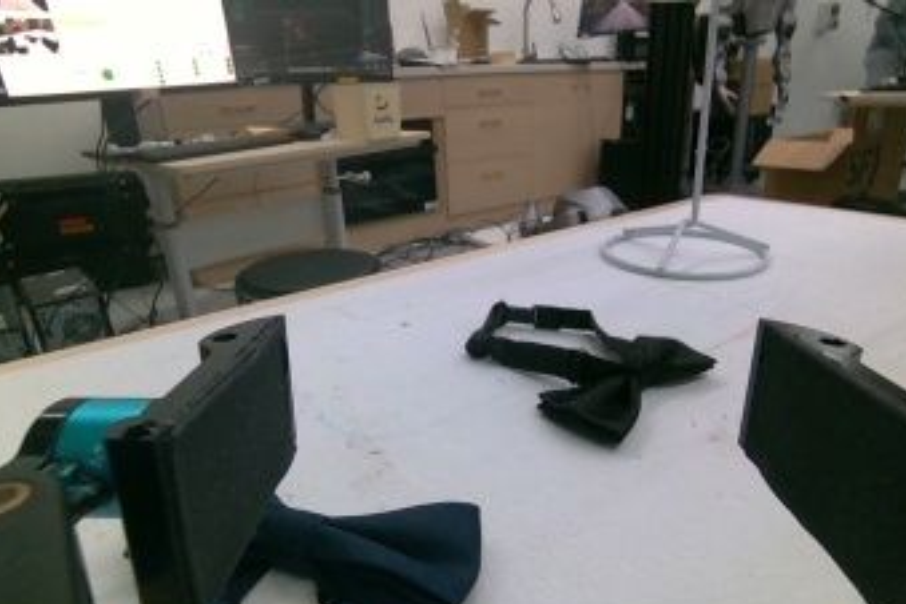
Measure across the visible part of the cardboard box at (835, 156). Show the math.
Actual size ≈ 54.6 cm
Endpoints: (755, 164), (904, 151)
Size in pixels = √((904 − 755)² + (164 − 151)²) = 150 px
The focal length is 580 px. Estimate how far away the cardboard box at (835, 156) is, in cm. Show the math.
Distance from the camera = focal length × actual size / size in pixels = 580 × 54.6 / 150 = 211.1 cm
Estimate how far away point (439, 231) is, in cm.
307.7
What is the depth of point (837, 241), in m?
0.52
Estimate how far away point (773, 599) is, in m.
0.17
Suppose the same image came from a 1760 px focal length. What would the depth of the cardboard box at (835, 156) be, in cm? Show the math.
Distance from the camera = focal length × actual size / size in pixels = 1760 × 54.6 / 150 = 640.6 cm
